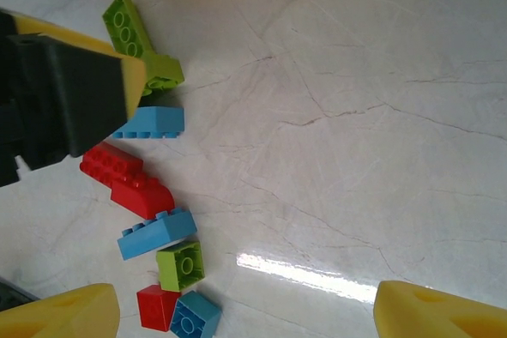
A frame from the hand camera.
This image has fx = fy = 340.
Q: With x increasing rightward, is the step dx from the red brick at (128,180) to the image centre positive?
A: Yes.
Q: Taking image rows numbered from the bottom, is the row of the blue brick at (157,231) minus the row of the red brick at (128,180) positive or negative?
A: Negative.
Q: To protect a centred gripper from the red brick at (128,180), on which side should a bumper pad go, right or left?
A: Left.
